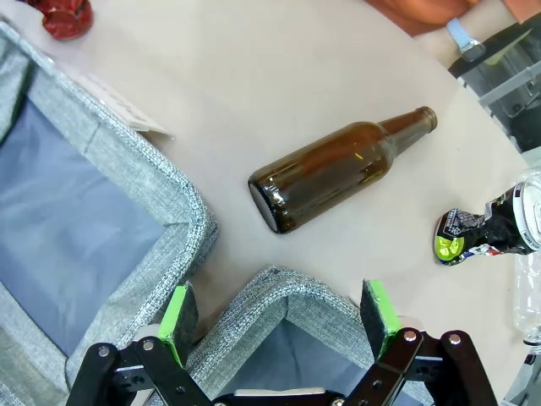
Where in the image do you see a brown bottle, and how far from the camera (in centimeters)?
(338, 173), 22.9 centimeters

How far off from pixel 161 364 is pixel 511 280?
0.407m

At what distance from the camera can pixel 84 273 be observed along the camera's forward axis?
0.752 feet

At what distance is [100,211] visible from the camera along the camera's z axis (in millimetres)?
237

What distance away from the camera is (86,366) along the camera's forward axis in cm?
7.5

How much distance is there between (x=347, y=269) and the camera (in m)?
0.270

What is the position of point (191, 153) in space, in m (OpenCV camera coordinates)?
(-0.071, -0.049, 0.262)

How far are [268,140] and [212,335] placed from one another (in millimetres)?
176

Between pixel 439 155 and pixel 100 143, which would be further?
pixel 439 155

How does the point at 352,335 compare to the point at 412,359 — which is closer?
the point at 412,359

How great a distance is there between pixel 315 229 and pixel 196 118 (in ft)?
0.483

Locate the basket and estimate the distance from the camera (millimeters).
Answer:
(279, 287), 168 millimeters

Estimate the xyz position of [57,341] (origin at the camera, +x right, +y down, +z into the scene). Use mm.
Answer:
(-196, 121, 215)

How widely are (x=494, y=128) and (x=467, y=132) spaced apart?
2.42 inches

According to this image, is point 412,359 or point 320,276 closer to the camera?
point 412,359

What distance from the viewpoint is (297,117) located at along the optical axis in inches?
11.08

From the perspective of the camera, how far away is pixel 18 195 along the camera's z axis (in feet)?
0.738

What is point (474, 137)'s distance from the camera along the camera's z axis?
31.6cm

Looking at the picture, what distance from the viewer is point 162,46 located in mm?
271

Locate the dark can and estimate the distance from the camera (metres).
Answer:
(494,231), 0.206 metres
